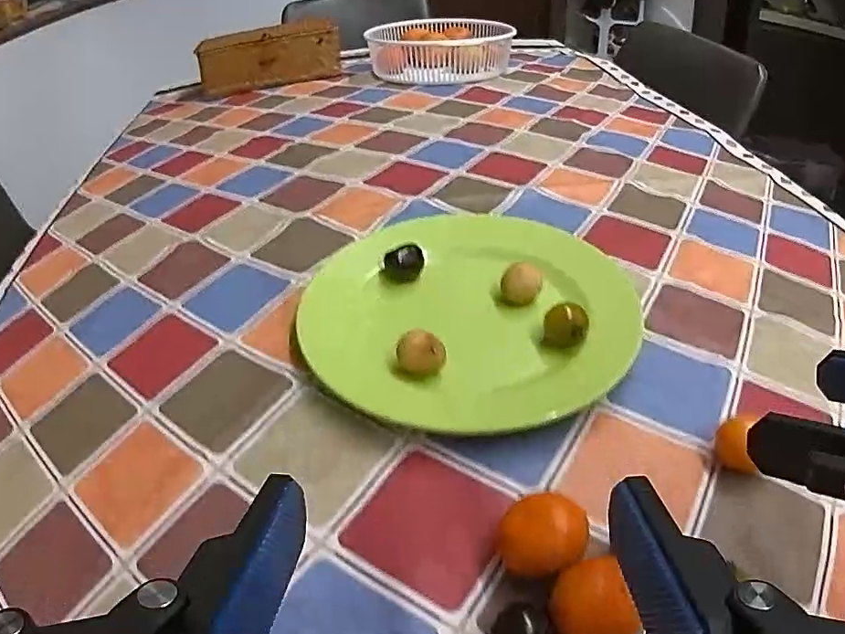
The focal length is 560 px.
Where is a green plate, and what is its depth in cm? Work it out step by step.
Position in the image: (501, 381)
Edges: (295, 324), (641, 324)
Size in the image = 641 - 295 = 346 px
True size ≈ 21.5 cm
Depth = focal length × true size / size in the image = 560 × 21.5 / 346 = 34.8 cm
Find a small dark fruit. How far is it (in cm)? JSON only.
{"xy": [521, 632], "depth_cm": 19.5}
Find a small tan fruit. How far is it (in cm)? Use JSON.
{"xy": [419, 352], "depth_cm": 31.1}
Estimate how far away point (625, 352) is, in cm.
31.6
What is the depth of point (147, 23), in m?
1.497
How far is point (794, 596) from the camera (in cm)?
21.2
